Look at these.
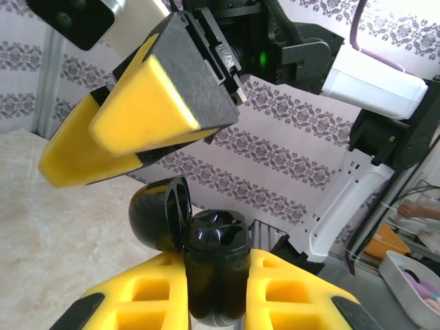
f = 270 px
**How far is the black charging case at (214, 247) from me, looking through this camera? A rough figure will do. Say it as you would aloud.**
eight centimetres

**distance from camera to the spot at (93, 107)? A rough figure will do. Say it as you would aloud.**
seventeen centimetres

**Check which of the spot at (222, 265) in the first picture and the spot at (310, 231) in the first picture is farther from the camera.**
the spot at (310, 231) in the first picture

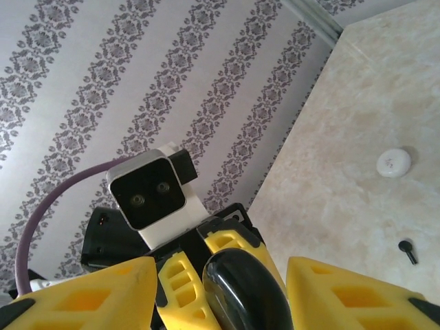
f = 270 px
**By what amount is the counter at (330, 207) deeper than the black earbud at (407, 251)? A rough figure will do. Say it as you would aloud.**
fifteen centimetres

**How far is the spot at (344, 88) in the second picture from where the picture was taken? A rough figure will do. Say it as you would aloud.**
sixty-two centimetres

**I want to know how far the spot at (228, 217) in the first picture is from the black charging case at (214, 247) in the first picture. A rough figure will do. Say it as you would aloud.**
two centimetres

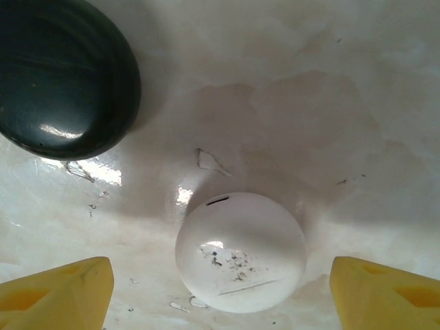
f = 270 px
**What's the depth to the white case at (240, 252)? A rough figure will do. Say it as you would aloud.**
nine centimetres

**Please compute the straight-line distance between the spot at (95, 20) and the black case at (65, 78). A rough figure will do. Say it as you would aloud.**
two centimetres

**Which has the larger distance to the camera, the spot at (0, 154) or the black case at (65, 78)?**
the spot at (0, 154)

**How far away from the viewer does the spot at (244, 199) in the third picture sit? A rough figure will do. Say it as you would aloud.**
ten centimetres

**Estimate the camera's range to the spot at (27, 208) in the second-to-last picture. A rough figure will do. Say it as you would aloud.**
sixty-three centimetres

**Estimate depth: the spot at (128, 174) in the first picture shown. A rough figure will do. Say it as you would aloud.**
eighty-five centimetres

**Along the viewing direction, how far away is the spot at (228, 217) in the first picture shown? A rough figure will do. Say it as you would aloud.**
ten centimetres

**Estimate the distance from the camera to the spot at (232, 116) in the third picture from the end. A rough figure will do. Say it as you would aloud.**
fourteen centimetres

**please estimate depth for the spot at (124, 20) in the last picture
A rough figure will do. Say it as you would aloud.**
nine centimetres

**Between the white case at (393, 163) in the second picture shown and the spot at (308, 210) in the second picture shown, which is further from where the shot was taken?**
the spot at (308, 210) in the second picture shown

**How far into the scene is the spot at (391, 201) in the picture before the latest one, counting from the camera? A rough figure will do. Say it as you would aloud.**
forty-two centimetres

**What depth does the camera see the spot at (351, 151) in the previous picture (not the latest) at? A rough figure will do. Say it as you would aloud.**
fifty-three centimetres

